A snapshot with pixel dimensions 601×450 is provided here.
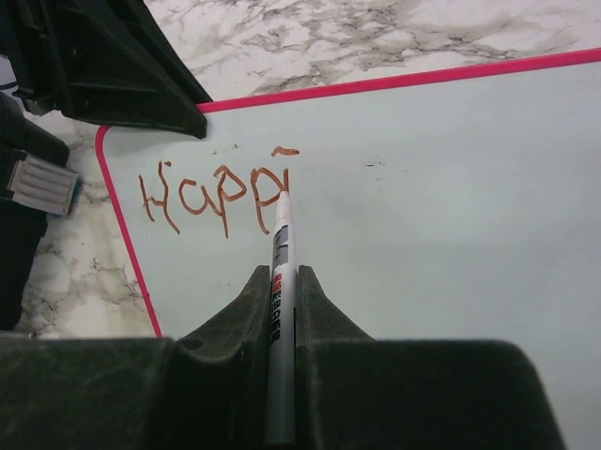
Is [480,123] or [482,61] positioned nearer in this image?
[480,123]

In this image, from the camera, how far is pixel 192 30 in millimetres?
545

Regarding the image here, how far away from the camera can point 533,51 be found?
0.375 m

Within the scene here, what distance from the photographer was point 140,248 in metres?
0.286

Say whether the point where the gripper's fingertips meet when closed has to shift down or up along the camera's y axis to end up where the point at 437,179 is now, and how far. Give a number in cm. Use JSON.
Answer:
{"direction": "up", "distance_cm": 4.7}

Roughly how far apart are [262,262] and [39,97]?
0.167 m

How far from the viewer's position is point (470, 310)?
23.3cm

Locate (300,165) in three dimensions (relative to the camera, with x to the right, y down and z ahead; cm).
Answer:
(-0.1, -3.8, 23.0)

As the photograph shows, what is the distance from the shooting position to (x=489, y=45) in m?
0.392

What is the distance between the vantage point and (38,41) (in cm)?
20.3

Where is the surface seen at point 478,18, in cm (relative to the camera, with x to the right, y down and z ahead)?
(19.5, -23.3, 40.5)

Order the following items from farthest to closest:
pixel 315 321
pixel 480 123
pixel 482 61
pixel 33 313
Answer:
1. pixel 33 313
2. pixel 482 61
3. pixel 480 123
4. pixel 315 321

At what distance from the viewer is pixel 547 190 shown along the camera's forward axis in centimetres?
19.8

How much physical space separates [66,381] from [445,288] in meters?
0.230

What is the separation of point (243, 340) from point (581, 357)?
9.58 inches

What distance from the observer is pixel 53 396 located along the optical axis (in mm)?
32

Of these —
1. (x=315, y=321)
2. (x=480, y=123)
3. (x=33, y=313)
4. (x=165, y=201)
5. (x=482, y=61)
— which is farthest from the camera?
(x=33, y=313)

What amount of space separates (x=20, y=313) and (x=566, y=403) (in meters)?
0.605

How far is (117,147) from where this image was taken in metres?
0.258

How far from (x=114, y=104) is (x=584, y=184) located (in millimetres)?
275

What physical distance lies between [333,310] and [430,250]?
14.5cm

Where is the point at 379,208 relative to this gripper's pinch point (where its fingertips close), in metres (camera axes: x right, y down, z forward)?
(0.053, -0.031, 0.077)

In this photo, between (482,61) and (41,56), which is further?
(482,61)

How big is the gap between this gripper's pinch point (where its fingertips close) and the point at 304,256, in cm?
10.4

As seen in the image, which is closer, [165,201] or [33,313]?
[165,201]

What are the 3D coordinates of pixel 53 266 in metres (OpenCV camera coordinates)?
(-0.339, 0.054, 0.496)

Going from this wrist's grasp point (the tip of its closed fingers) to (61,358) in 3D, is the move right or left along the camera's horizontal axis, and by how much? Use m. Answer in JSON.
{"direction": "left", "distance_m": 0.017}
